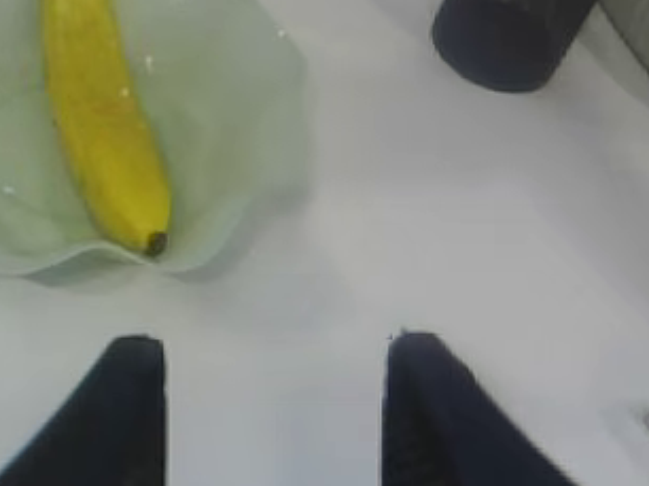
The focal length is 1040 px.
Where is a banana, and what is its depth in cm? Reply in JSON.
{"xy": [98, 115], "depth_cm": 48.0}
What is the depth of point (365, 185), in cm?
53.7
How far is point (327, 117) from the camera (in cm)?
56.5
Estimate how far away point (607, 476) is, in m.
0.456
